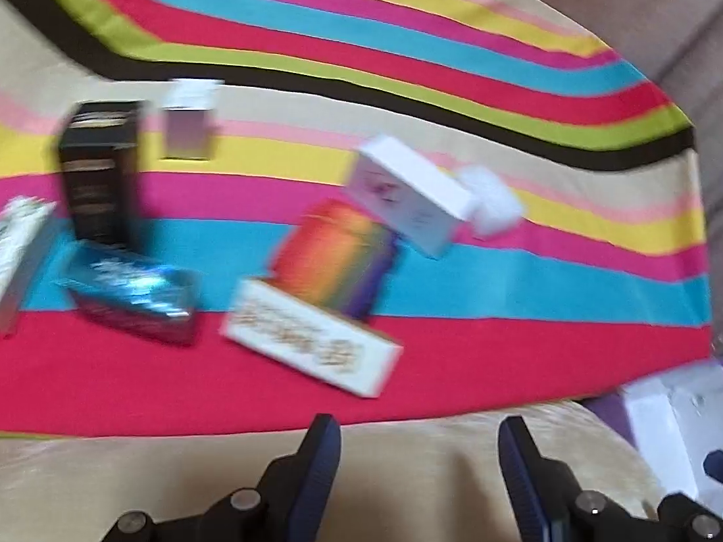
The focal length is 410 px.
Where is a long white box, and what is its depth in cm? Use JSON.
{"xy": [313, 347], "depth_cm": 18.2}
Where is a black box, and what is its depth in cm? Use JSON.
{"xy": [97, 172], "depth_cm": 11.8}
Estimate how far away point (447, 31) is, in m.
0.461
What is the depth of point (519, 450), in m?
0.097
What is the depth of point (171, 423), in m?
0.159
